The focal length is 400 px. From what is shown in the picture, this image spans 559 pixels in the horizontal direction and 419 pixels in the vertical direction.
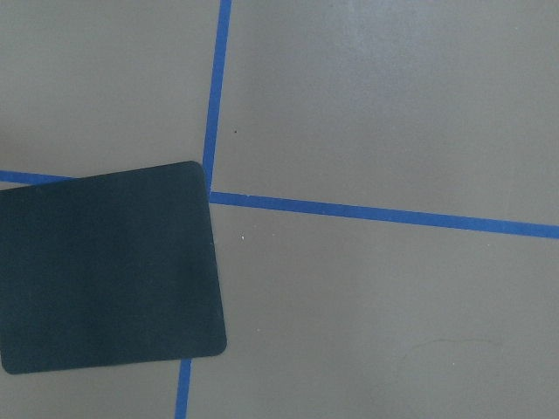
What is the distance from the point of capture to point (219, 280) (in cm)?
34.0

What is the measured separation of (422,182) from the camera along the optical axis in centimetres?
32.5

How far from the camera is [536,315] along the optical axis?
0.313m

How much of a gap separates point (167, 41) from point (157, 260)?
192 millimetres

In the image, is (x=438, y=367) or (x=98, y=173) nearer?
(x=438, y=367)

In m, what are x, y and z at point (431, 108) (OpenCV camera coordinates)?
(0.123, -0.081, 0.326)

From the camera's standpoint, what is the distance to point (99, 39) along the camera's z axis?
1.184 feet

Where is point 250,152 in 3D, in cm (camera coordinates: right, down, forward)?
(-2.5, -4.7, 34.2)

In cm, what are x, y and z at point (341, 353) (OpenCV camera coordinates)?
(5.0, 11.8, 32.8)

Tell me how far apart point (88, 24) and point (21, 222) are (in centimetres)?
18.9

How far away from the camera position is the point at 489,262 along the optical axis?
318mm

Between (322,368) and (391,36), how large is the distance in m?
0.279

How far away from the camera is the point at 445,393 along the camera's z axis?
0.319 metres

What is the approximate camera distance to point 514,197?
317mm

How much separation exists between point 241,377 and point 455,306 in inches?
7.22

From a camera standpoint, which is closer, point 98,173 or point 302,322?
point 302,322

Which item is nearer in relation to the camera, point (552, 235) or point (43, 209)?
point (552, 235)

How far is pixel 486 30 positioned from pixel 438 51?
4.2 centimetres

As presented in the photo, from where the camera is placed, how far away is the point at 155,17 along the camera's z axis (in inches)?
13.99

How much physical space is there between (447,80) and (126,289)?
0.320 metres

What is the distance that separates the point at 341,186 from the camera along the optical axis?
332 mm
